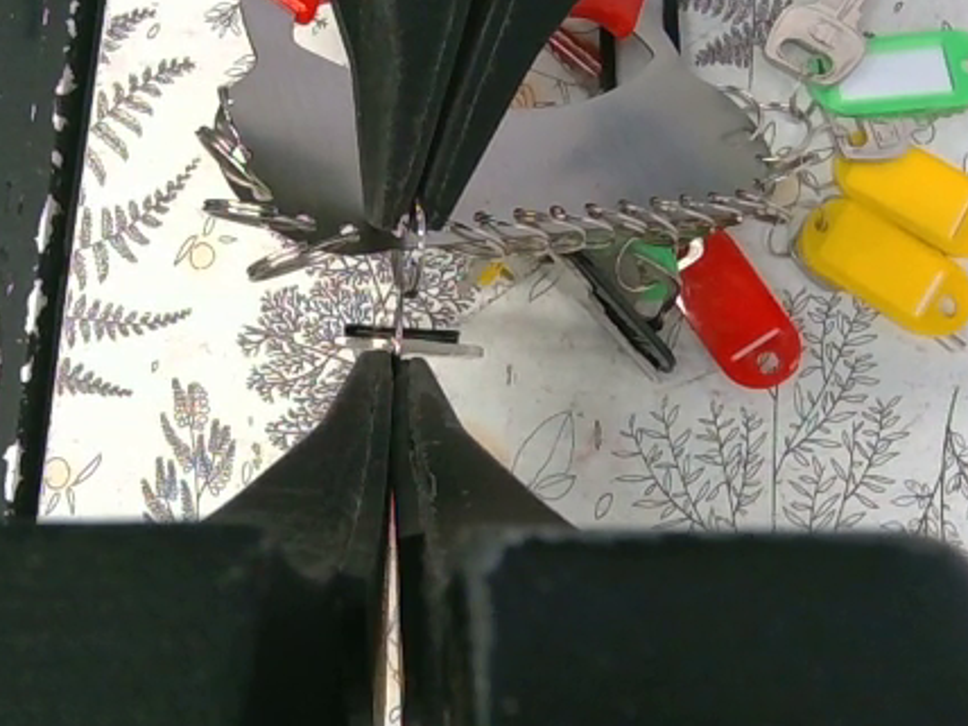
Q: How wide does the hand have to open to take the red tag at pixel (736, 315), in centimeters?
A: 2.2
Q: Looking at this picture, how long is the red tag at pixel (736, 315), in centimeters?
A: 3.9
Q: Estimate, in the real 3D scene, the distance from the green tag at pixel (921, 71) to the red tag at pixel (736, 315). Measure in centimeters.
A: 8.4
